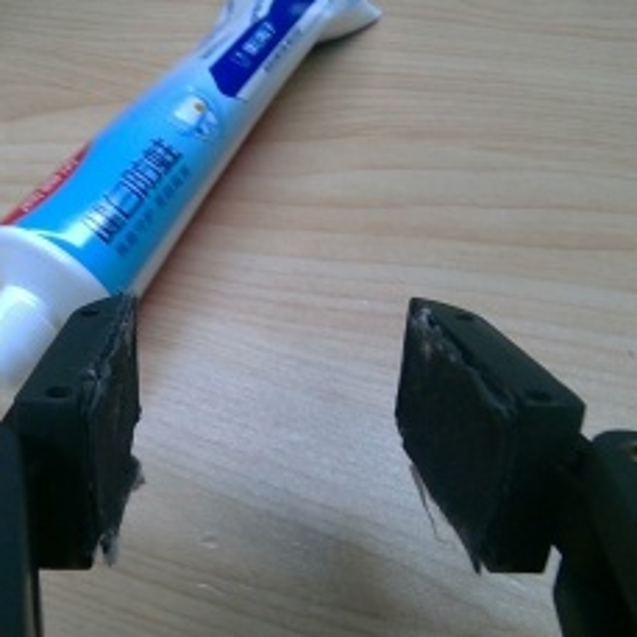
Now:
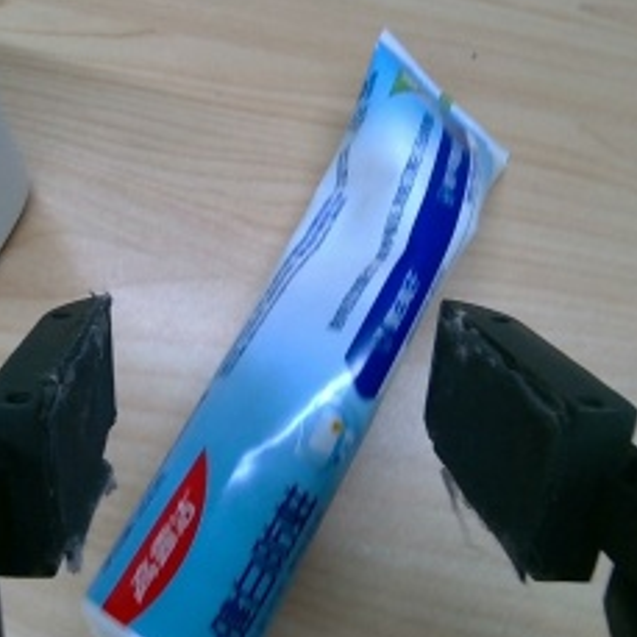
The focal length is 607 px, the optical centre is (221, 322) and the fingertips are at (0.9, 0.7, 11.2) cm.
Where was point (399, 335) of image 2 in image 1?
[256, 59]
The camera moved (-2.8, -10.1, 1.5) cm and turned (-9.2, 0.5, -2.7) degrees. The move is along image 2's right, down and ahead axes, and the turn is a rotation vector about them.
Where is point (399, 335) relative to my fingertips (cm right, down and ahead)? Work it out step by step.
In image 1: (256, 59)
Lens distortion: small
Corrected for the turn = (256, 59) rotated by (9.2, -0.5, 2.7) degrees = (269, -64)
Parallax in y = -64 - 335 = -399 px
Pixels from centre = -64 - 322 = -386 px
Depth = (focal length * move down - pixels from centre * move ahead) / parallax = (607 * (-10.1) - (-386) * 1.5) / (-399) = (-6130.7 - (-579)) / (-399) = -5551.7 / (-399) = 13.9 cm
Right of the camera = (x - centre x) * depth / focal length = (399 - 221) * 13.9 / 607 = 4.1 cm
Down from the camera = (y - centre y) * depth / focal length = (335 - 322) * 13.9 / 607 = 0.3 cm
Offset = (right, down, depth) - fingertips = (4.1, 0.3, 13.9) - (0.9, 0.7, 11.2) = (3.2, -0.4, 2.7) cm
Would closing now pinch that exact spot? no
